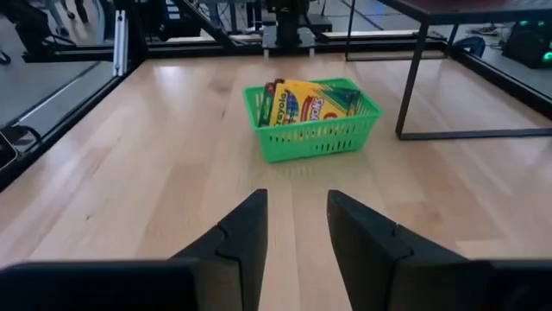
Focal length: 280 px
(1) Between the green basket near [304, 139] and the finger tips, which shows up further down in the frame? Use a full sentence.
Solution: In the frame, the finger tips appear further down.
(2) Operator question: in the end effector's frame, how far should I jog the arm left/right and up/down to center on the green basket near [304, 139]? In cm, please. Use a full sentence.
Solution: Aligning the claw with the green basket near [304, 139] in the end effector's frame takes 2.3cm right and 4.2cm down.
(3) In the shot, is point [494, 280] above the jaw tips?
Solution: No.
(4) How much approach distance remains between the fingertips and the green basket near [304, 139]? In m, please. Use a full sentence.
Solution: Along the gripper's pointing direction, the green basket near [304, 139] lies ahead of the fingertips by 0.215m.
